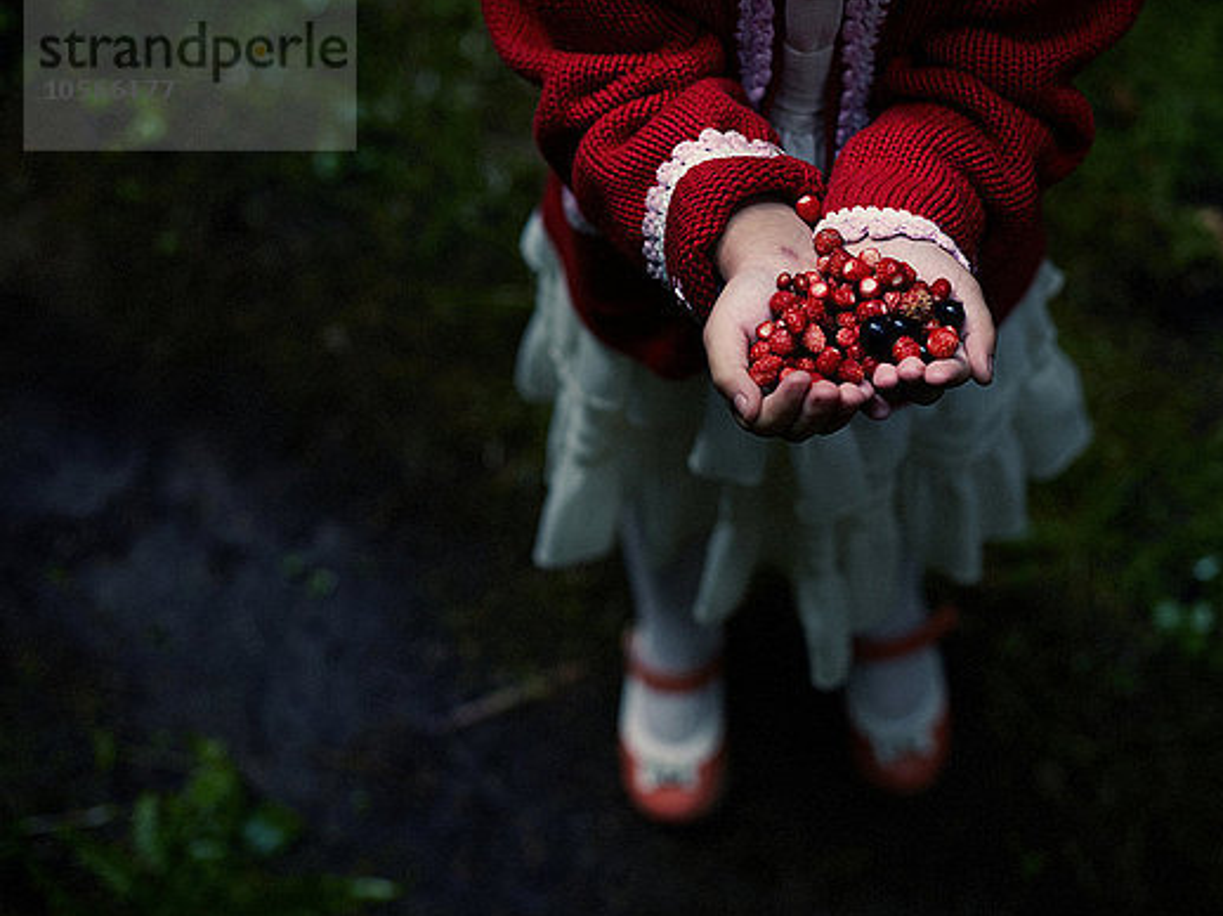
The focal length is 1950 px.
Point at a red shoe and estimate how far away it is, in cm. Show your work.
Position in the image: (671, 761)
Edges: (629, 636), (681, 822)
Size in the image = √((681 − 629)² + (822 − 636)²) = 193 px
Physical size ≈ 13.6 cm
Distance = focal length × physical size ÷ size in the image = 1950 × 13.6 ÷ 193 = 137.4 cm
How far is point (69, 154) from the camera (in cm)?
167.2
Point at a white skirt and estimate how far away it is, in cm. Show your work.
Position in the image: (792, 485)
Edges: (546, 456), (1061, 470)
Size in the image = √((1061 − 546)² + (470 − 456)²) = 515 px
Physical size ≈ 30.3 cm
Distance = focal length × physical size ÷ size in the image = 1950 × 30.3 ÷ 515 = 114.7 cm
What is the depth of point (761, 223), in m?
0.906
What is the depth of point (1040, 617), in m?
1.460
